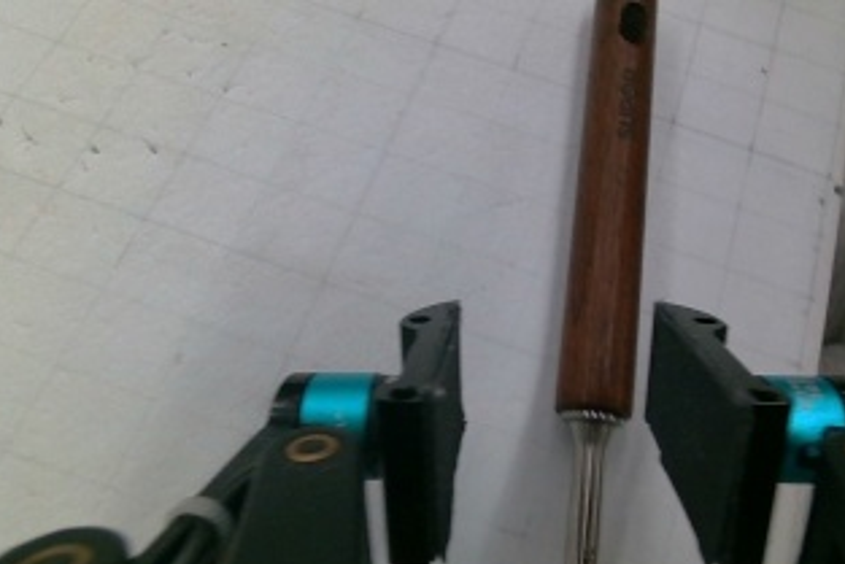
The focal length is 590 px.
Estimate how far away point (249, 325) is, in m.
0.137
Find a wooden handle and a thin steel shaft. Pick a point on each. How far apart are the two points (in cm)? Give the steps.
Wooden handle: at (606, 276), depth ≈ 13.2 cm
Thin steel shaft: at (592, 425), depth ≈ 12.3 cm
Gap in the image plane ≈ 3.2 cm
Depth gap = 13.2 - 12.3 = 0.9 cm
Straight-line distance = sqrt(gap in the image plane^2 + depth gap^2) = sqrt(3.2^2 + 0.9^2) = 3.3 cm
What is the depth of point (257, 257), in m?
0.142
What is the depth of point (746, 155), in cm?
16.4
